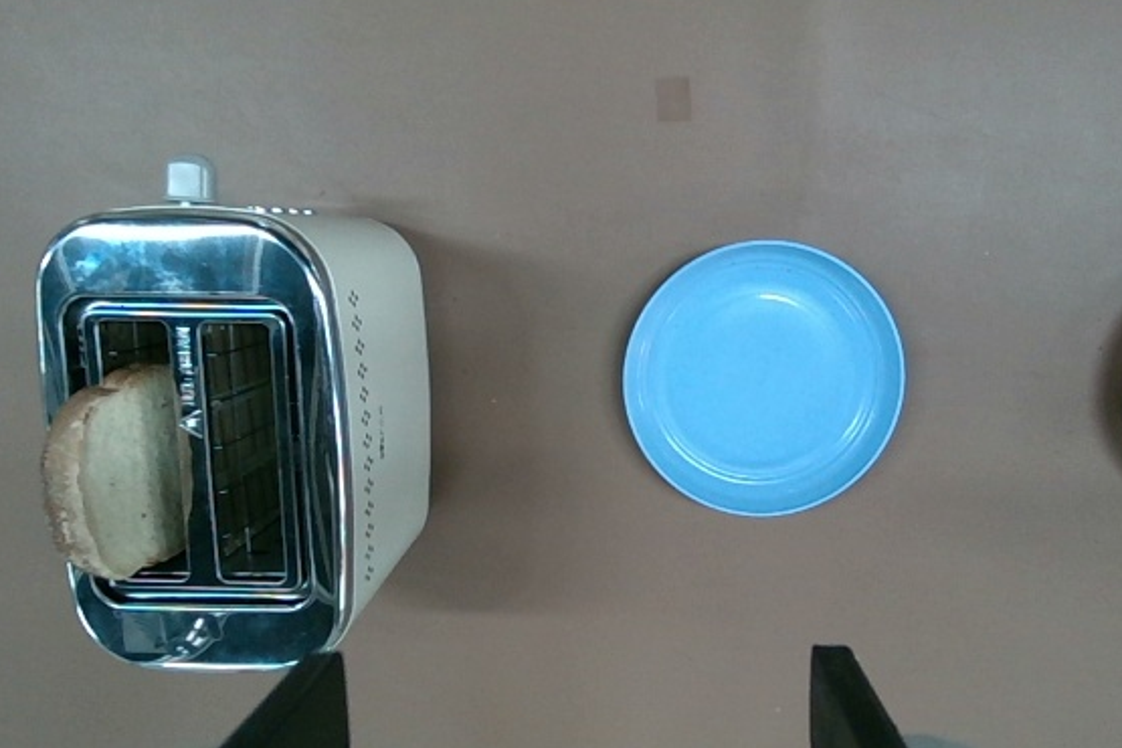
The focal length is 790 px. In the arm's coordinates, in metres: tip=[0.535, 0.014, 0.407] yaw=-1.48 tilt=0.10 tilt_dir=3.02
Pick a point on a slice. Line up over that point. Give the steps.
Slice: pixel (116, 453)
Spot straight below the gripper: (630, 354)
Error right in the image ≈ -0.249 m
Error up in the image ≈ -0.014 m
Image right, in the arm's axes = (cos(yaw), sin(yaw)) = (cos(-1.48), sin(-1.48)) = (0.091, -0.996)
Image up, in the arm's axes = (-sin(yaw), cos(yaw)) = (0.996, 0.091)
Move = error right × image right + error up × image up = -0.249 × (0.091, -0.996) + (-0.014) × (0.996, 0.091) = (-0.037, 0.247) m
New position = tip + move = (0.535, 0.014) + (-0.037, 0.247) = (0.498, 0.261) m
Length of the move = √((-0.037)² + 0.247²) = 0.250 m
Lined up before the move (within 0.02 m)? 0.250 ≥ 0.02, so no
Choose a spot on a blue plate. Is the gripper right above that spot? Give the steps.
Blue plate: pixel (763, 372)
Spot straight below the gripper: (630, 354)
Error right in the image ≈ 0.096 m
Error up in the image ≈ -0.019 m
Image right, in the arm's axes = (cos(yaw), sin(yaw)) = (cos(-1.48), sin(-1.48)) = (0.091, -0.996)
Image up, in the arm's axes = (-sin(yaw), cos(yaw)) = (0.996, 0.091)
Move = error right × image right + error up × image up = 0.096 × (0.091, -0.996) + (-0.019) × (0.996, 0.091) = (-0.010, -0.097) m
New position = tip + move = (0.535, 0.014) + (-0.010, -0.097) = (0.525, -0.083) m
Length of the move = √((-0.010)² + (-0.097)²) = 0.098 m
Lined up (within 0.02 m)? 0.098 ≥ 0.02, so no
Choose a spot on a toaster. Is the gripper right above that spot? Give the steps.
Toaster: pixel (284, 312)
Spot straight below the gripper: (630, 354)
Error right in the image ≈ -0.167 m
Error up in the image ≈ 0.051 m
Image right, in the arm's axes = (cos(yaw), sin(yaw)) = (cos(-1.48), sin(-1.48)) = (0.091, -0.996)
Image up, in the arm's axes = (-sin(yaw), cos(yaw)) = (0.996, 0.091)
Move = error right × image right + error up × image up = -0.167 × (0.091, -0.996) + 0.051 × (0.996, 0.091) = (0.036, 0.171) m
New position = tip + move = (0.535, 0.014) + (0.036, 0.171) = (0.571, 0.185) m
Length of the move = √(0.036² + 0.171²) = 0.175 m
Lined up (within 0.02 m)? 0.175 ≥ 0.02, so no
